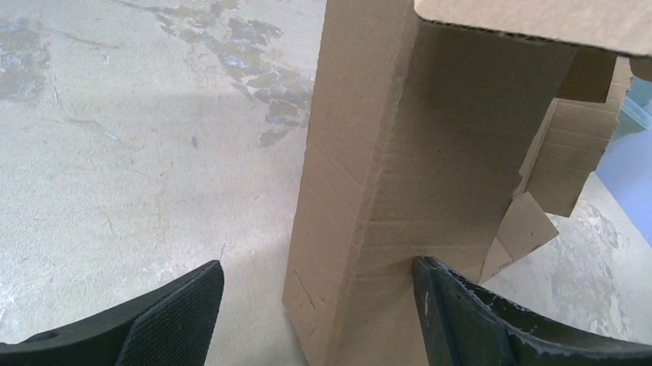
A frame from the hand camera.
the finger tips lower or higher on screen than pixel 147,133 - Lower
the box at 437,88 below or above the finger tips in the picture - Above
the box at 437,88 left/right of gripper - Right
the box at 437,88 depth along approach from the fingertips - 2.6 cm
